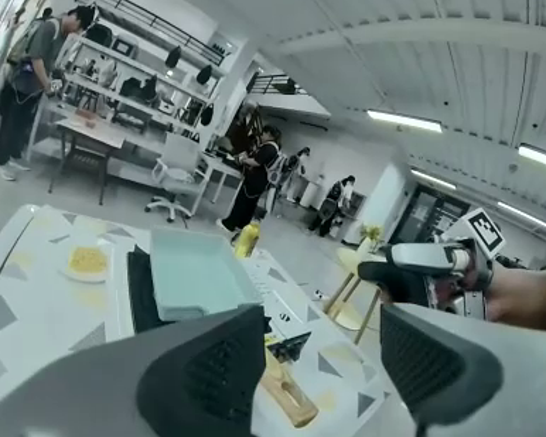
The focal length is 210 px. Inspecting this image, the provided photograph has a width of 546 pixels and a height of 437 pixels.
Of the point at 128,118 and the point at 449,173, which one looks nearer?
the point at 128,118

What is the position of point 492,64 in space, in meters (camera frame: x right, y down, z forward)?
(1.891, -1.401, 0.993)

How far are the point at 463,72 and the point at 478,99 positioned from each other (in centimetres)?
45.2

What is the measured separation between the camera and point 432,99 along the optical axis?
2.110 meters

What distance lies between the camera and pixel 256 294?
0.348m

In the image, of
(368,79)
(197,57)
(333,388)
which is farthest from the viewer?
(368,79)

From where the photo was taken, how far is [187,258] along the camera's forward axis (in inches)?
15.78

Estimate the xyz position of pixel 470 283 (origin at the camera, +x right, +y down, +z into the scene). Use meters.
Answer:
(0.216, 0.079, 0.173)

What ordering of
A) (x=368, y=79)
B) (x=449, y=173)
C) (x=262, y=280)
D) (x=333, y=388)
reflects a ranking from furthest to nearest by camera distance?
(x=449, y=173) → (x=368, y=79) → (x=262, y=280) → (x=333, y=388)

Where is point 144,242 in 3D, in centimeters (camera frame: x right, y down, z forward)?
(-34.8, 6.7, 56.3)

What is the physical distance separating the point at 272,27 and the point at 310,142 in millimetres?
3061

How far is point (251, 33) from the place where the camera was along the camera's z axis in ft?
8.765

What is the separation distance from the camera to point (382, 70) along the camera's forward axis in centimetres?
219.2

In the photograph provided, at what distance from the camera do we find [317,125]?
519.4 cm

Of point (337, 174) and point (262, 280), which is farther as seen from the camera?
point (337, 174)

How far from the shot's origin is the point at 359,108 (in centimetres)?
368.9

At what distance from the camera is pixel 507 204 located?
2663 millimetres

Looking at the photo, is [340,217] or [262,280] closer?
[262,280]

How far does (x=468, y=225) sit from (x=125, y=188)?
3060 millimetres

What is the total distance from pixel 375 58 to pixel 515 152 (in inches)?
94.52

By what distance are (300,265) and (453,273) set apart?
2746 millimetres

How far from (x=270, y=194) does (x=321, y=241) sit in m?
2.178

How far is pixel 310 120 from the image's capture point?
5.342m
